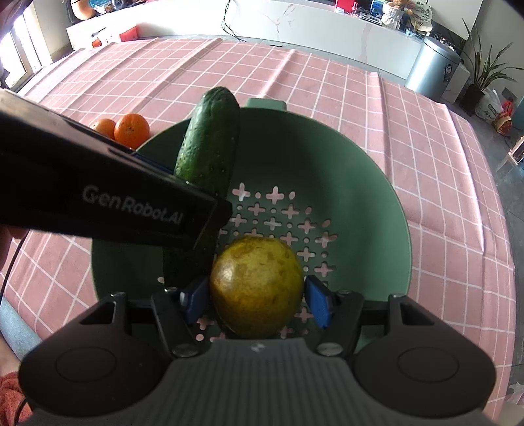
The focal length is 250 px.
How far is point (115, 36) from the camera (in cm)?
123.4
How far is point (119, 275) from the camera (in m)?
0.14
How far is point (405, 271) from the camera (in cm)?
12.0
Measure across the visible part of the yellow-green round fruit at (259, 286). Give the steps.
Real size ≈ 4.8 cm
Opposite edges: (210, 286), (303, 286)
Apparent size = 303 − 210 = 93 px
